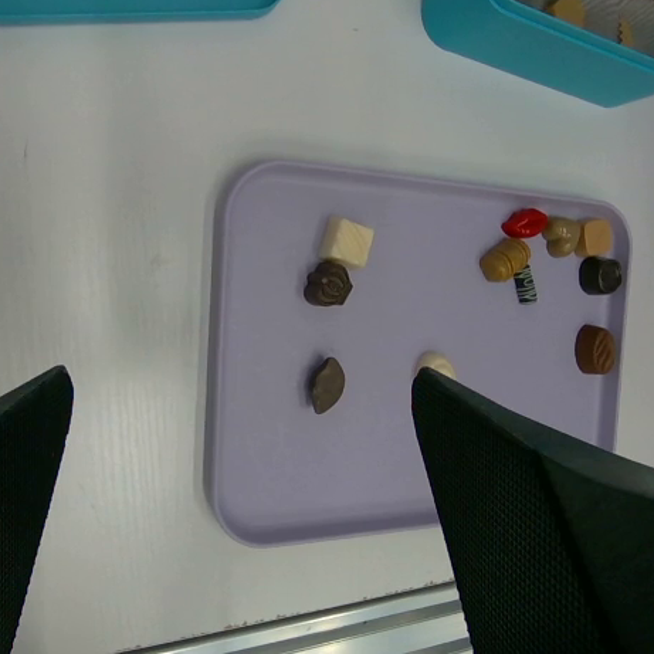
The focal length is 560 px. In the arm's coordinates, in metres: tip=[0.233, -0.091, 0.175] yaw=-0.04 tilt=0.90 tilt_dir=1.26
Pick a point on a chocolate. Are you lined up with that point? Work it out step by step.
Chocolate: at (600, 274)
Where the gripper would land if it went straight down: (148, 343)
Offset right in the picture ≈ 0.311 m
Offset up in the picture ≈ 0.043 m
Picture right, in the arm's axes = (cos(yaw), sin(yaw)) = (cos(-0.04), sin(-0.04)) = (0.999, -0.040)
Picture up, in the arm's axes = (-sin(yaw), cos(yaw)) = (0.040, 0.999)
Move = offset right × picture right + offset up × picture up = 0.311 × (0.999, -0.040) + 0.043 × (0.040, 0.999) = (0.312, 0.031) m
Target = tip + move = (0.233, -0.091) + (0.312, 0.031) = (0.545, -0.060) m
Length of the move = √(0.312² + 0.031²) = 0.314 m
Lined up (within 0.02 m)? 0.314 ≥ 0.02, so no
